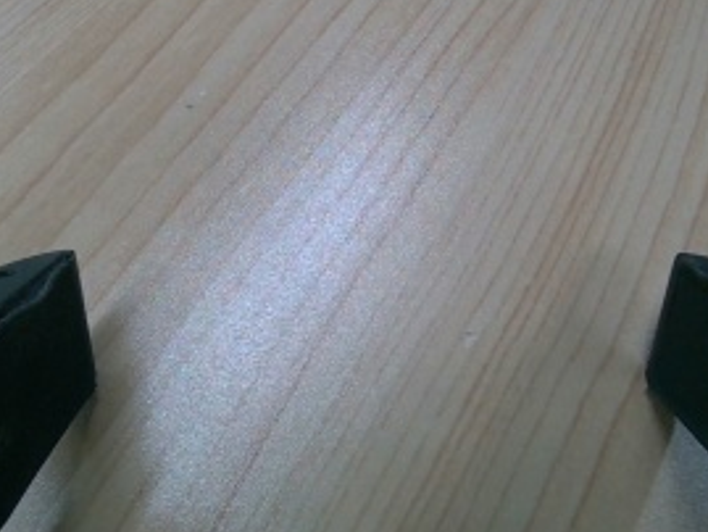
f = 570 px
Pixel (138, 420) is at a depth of 9.1 cm.
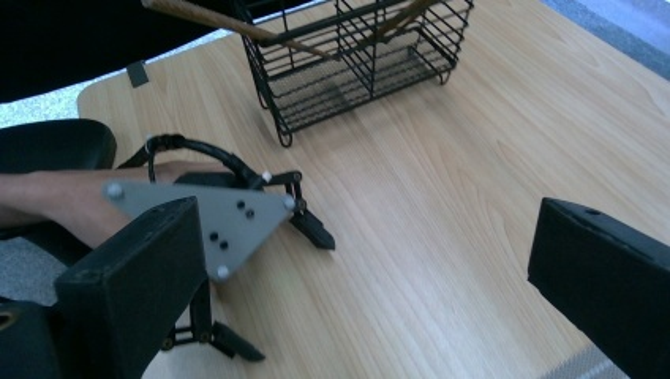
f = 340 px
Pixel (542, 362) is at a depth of 24.0 cm.
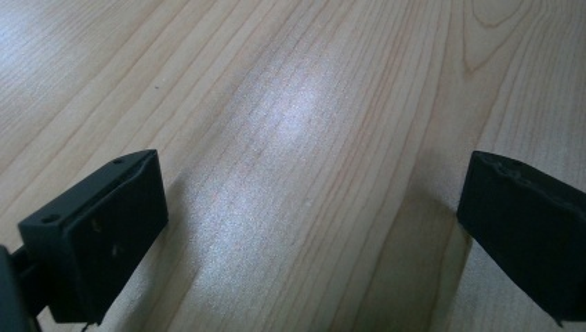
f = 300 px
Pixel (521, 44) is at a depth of 12.6 cm.
